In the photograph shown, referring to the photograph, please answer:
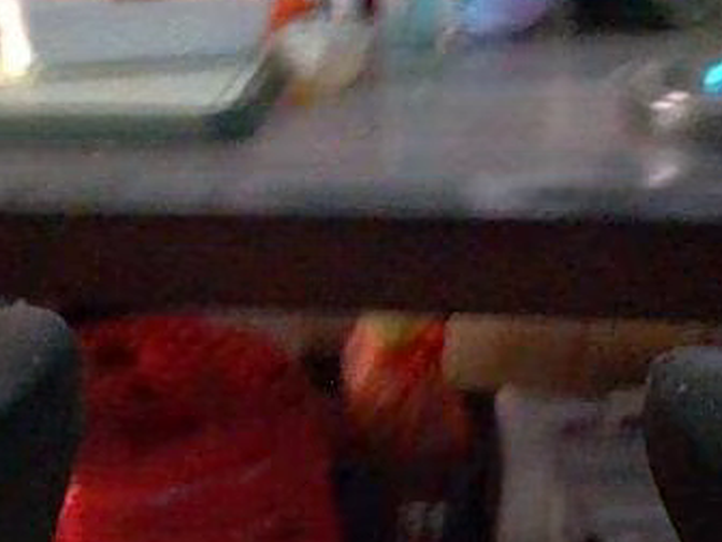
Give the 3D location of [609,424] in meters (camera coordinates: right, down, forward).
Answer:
(0.291, 0.181, 1.037)

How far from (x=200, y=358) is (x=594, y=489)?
17.49 inches

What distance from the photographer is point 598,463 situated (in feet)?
3.231

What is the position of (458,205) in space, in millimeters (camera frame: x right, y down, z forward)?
(52, -34, 474)

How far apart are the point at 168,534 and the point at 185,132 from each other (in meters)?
0.326

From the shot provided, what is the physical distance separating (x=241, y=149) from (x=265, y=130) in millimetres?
47

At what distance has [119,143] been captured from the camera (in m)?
0.547

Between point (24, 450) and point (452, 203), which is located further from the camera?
point (452, 203)

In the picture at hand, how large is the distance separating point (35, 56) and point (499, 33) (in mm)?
478

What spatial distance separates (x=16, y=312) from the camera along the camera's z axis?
0.092 meters

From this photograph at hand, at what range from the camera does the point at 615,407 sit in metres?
1.031

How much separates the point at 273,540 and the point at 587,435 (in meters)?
0.455

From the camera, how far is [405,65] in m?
0.780

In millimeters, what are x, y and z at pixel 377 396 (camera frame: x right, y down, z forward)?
(21, 160, 1108)

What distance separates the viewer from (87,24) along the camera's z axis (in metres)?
0.636

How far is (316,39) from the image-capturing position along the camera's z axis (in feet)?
2.239

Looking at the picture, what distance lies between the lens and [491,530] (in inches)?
44.21

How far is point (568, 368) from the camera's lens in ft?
3.534

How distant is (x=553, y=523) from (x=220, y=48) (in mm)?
645
